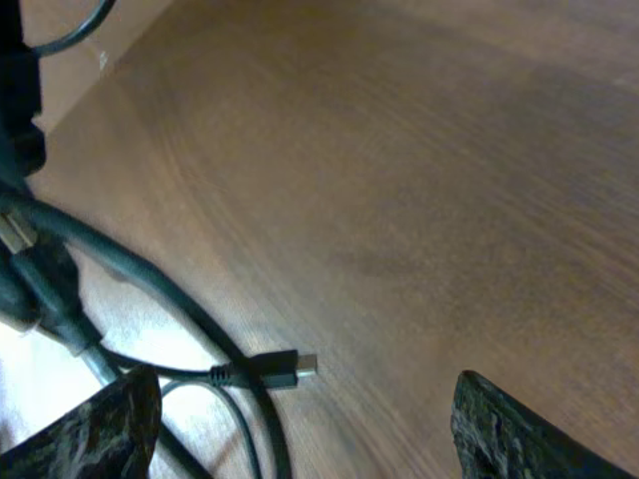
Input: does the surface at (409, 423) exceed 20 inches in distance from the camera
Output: no
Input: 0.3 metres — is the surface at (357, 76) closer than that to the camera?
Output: no
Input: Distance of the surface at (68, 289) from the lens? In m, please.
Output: about 0.114 metres
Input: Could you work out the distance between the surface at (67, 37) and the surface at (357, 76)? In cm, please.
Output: about 52.2 centimetres
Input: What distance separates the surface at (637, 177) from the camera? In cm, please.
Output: about 24.3 centimetres
